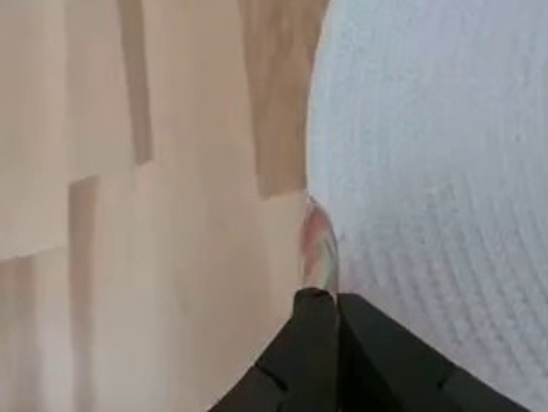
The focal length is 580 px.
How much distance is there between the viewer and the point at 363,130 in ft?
0.60

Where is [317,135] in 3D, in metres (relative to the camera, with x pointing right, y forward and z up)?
(0.014, 0.192, 0.023)

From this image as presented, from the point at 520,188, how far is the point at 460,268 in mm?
27

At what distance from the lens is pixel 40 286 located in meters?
0.24

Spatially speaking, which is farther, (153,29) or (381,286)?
(153,29)

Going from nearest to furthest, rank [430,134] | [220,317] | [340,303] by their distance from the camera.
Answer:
[340,303] < [430,134] < [220,317]

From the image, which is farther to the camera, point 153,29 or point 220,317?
point 153,29

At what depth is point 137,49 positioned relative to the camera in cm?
23.9

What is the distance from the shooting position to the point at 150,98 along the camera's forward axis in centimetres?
23.0

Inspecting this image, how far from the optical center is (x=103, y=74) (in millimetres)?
244

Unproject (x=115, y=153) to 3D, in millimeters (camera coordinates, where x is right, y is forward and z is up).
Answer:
(-63, 233, 21)

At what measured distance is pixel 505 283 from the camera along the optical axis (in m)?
0.15

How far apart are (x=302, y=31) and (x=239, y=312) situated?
0.328ft

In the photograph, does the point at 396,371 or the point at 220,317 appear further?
the point at 220,317

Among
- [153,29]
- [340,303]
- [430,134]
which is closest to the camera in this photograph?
[340,303]

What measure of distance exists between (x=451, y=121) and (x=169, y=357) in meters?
0.12

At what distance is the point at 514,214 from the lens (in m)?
0.15

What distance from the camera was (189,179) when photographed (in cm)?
21.5

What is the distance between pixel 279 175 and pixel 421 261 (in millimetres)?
59

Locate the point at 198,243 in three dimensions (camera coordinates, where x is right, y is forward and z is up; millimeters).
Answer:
(-27, 208, -13)

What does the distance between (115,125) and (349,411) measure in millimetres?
177

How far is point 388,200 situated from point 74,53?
0.16 metres

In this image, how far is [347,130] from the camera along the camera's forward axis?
186 mm
